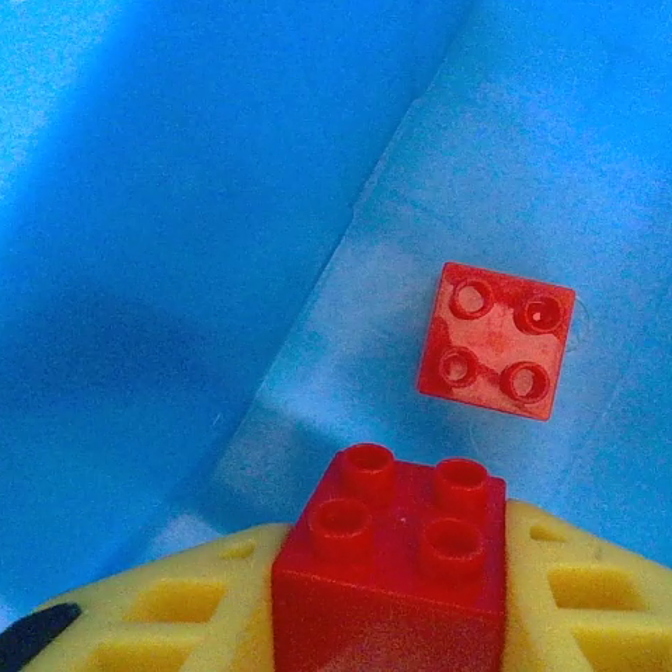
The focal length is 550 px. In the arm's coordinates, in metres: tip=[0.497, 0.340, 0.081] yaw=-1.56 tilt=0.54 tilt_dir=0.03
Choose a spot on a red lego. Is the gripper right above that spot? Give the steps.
Red lego: at (389, 570)
Where the gripper would land: (382, 543)
Gap right in the image ≈ 0.001 m
Gap up in the image ≈ 0.002 m
Image right, in the arm's axes = (cos(yaw), sin(yaw)) = (cos(-1.56), sin(-1.56)) = (0.011, -1.000)
Image up, in the arm's axes = (-sin(yaw), cos(yaw)) = (1.000, 0.011)
Move = gap right × image right + gap up × image up = 0.001 × (0.011, -1.000) + 0.002 × (1.000, 0.011) = (0.002, -0.001) m
Goal = tip + move = (0.497, 0.340) + (0.002, -0.001) = (0.499, 0.339) m
Distance to move = √(0.002² + (-0.001)²) = 0.002 m
Lined up (within 0.02 m)? 0.002 < 0.02, so yes
